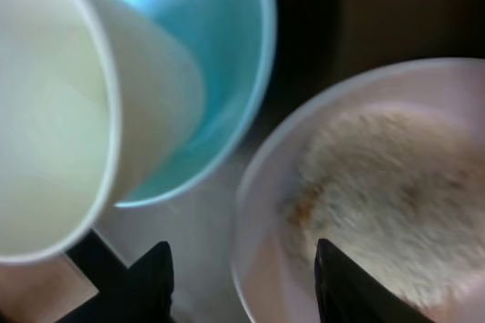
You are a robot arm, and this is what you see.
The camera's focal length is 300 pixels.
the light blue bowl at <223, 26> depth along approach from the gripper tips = 7cm
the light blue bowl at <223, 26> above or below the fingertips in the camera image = above
